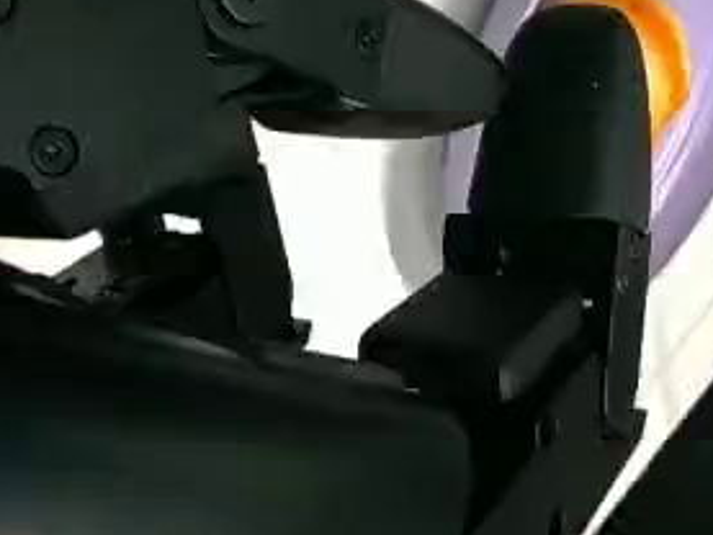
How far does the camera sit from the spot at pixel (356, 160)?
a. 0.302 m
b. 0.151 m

a

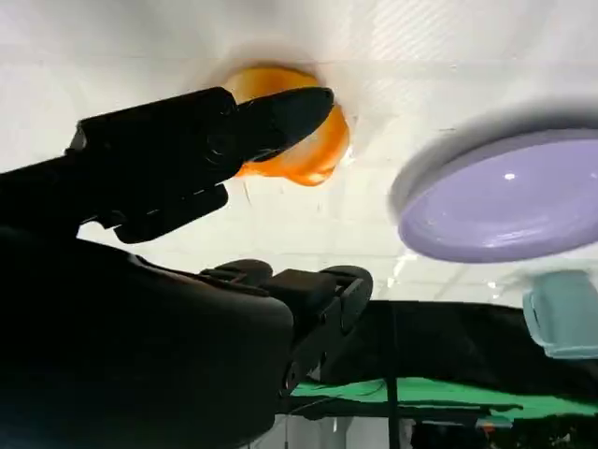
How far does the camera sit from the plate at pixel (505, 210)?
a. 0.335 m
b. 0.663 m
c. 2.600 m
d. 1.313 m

a

